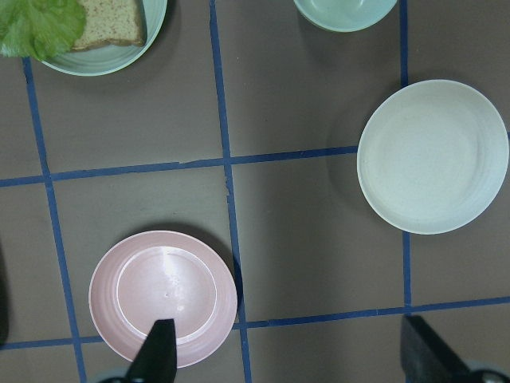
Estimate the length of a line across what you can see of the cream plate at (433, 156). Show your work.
Real size ≈ 20.2 cm
Edge pixels: (376, 213), (489, 100)
Apparent size = √((489 - 376)² + (213 - 100)²) = 160 px
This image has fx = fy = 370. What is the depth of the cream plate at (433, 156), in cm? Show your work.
Depth = focal length · real size / apparent size = 370 · 20.2 / 160 = 46.7 cm
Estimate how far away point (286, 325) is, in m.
0.54
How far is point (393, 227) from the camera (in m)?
0.52
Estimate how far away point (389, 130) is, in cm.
49.1
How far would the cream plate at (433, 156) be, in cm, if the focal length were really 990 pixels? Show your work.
Depth = focal length · real size / apparent size = 990 · 20.2 / 160 = 125.0 cm
